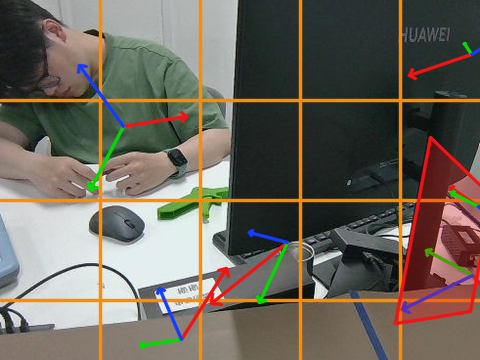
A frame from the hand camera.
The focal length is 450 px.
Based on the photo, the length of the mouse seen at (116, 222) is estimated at 4 inches.
